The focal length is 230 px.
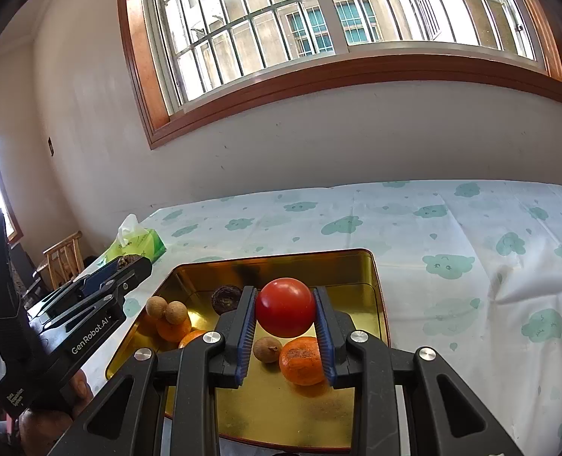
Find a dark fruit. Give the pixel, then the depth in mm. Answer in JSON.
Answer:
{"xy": [225, 298], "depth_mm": 239}

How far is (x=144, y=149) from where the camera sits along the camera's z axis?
831 millimetres

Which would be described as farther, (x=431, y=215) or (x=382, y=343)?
(x=431, y=215)

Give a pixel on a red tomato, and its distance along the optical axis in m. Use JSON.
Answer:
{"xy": [285, 306], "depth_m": 0.101}

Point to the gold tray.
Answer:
(374, 279)

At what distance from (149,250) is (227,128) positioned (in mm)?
441

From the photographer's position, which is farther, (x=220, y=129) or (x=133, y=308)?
(x=220, y=129)

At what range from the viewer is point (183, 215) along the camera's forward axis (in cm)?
60.0

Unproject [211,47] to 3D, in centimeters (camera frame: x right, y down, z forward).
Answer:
(-29.0, -75.5, 71.5)

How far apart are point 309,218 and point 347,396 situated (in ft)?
0.998

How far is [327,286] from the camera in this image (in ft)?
0.814

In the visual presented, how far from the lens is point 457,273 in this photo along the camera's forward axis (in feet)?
0.662

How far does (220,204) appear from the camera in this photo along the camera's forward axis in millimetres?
589

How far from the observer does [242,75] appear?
2.472 ft

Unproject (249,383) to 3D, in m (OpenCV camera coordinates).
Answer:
(-0.028, 0.136, 0.169)

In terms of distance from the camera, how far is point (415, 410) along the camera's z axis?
4.7 cm

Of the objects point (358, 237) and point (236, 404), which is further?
point (358, 237)

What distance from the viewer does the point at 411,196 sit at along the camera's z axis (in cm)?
37.8

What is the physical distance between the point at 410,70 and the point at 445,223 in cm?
37.3

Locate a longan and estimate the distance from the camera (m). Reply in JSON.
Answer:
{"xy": [267, 350], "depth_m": 0.175}

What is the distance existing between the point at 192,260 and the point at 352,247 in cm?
26.6
